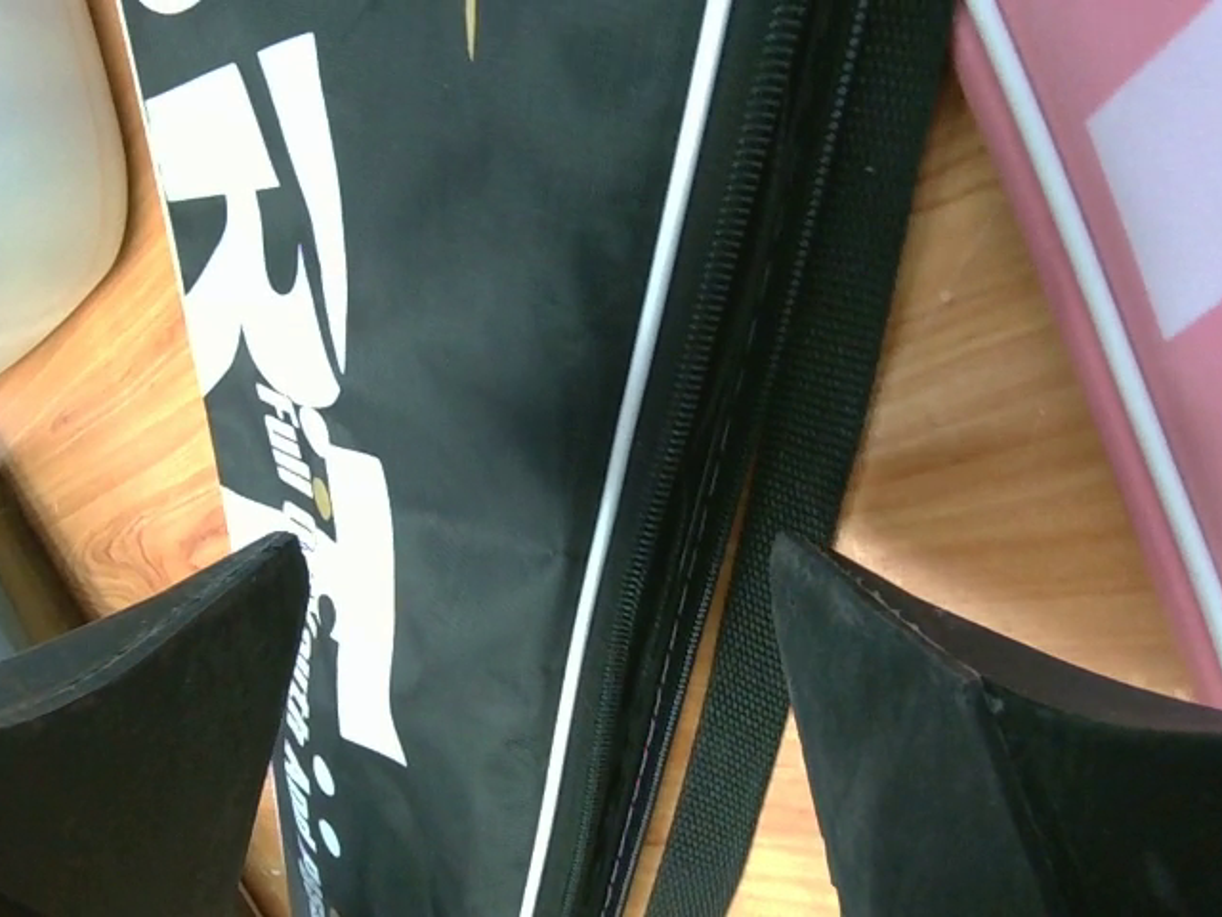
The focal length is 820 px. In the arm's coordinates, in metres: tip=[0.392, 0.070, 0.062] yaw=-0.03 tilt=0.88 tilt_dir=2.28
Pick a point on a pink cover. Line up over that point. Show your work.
Pink cover: pixel (1198, 90)
Where the gripper would land: (586, 517)
Error right in the image ≈ 0.087 m
Error up in the image ≈ 0.074 m
Image right, in the arm's axes = (cos(yaw), sin(yaw)) = (cos(-0.03), sin(-0.03)) = (1.000, -0.030)
Image up, in the arm's axes = (-sin(yaw), cos(yaw)) = (0.030, 1.000)
Move = error right * image right + error up * image up = 0.087 * (1.000, -0.030) + 0.074 * (0.030, 1.000) = (0.089, 0.071) m
Goal = tip + move = (0.392, 0.070) + (0.089, 0.071) = (0.481, 0.141) m
Distance to move = sqrt(0.089^2 + 0.071^2) = 0.114 m
Lined up before the move (within 0.02 m)? 0.114 >= 0.02, so no
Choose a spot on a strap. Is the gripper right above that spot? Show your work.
Strap: pixel (894, 65)
Where the gripper would land: (586, 517)
Error right in the image ≈ 0.049 m
Error up in the image ≈ 0.080 m
Image right, in the arm's axes = (cos(yaw), sin(yaw)) = (cos(-0.03), sin(-0.03)) = (1.000, -0.030)
Image up, in the arm's axes = (-sin(yaw), cos(yaw)) = (0.030, 1.000)
Move = error right * image right + error up * image up = 0.049 * (1.000, -0.030) + 0.080 * (0.030, 1.000) = (0.051, 0.079) m
Goal = tip + move = (0.392, 0.070) + (0.051, 0.079) = (0.443, 0.149) m
Distance to move = sqrt(0.051^2 + 0.079^2) = 0.094 m
Lined up (within 0.02 m)? 0.094 >= 0.02, so no
